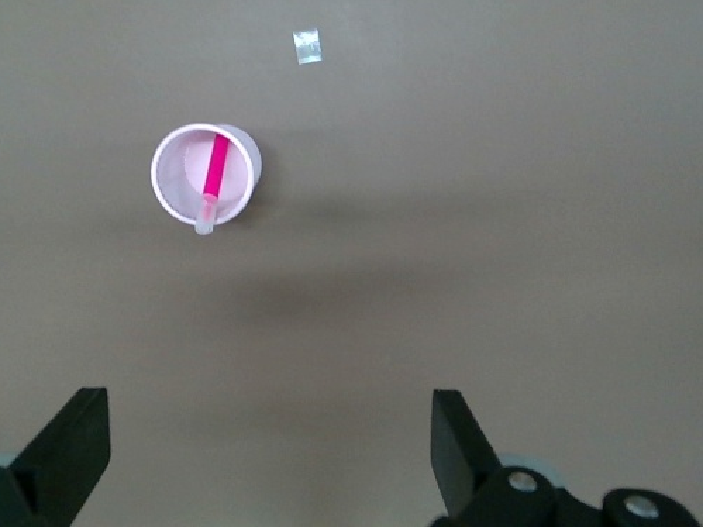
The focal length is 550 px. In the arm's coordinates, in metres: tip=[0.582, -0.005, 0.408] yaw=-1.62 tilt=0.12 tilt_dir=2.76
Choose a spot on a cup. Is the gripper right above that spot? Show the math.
Cup: at (175, 178)
Spot straight below the gripper: (312, 174)
Gap right in the picture ≈ -0.127 m
Gap up in the picture ≈ 0.008 m
Picture right, in the arm's axes = (cos(yaw), sin(yaw)) = (cos(-1.62), sin(-1.62)) = (-0.049, -0.999)
Picture up, in the arm's axes = (-sin(yaw), cos(yaw)) = (0.999, -0.049)
Move = gap right × picture right + gap up × picture up = -0.127 × (-0.049, -0.999) + 0.008 × (0.999, -0.049) = (0.014, 0.126) m
Goal = tip + move = (0.582, -0.005) + (0.014, 0.126) = (0.596, 0.121) m
Length of the move = √(0.014² + 0.126²) = 0.127 m
Lined up (within 0.02 m)? 0.127 ≥ 0.02, so no
